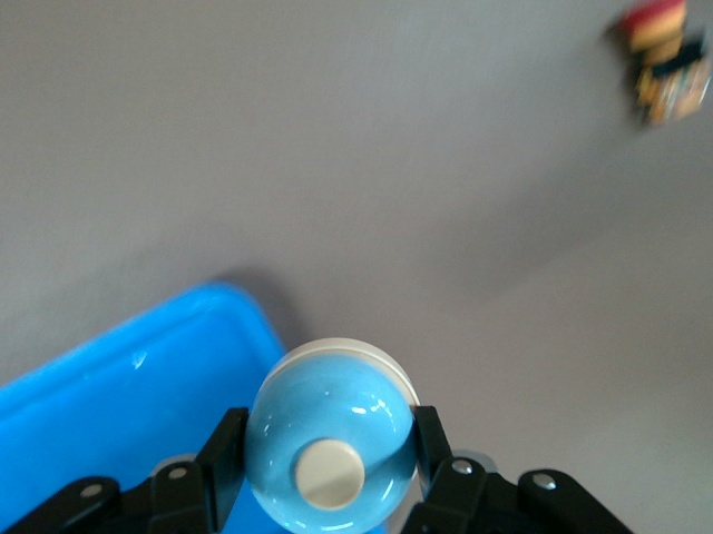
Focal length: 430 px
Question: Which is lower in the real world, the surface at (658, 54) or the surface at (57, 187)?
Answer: surface at (57, 187)

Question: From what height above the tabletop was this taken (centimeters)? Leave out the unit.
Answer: 31.9

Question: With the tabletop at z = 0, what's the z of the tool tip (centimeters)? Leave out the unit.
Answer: 16.8

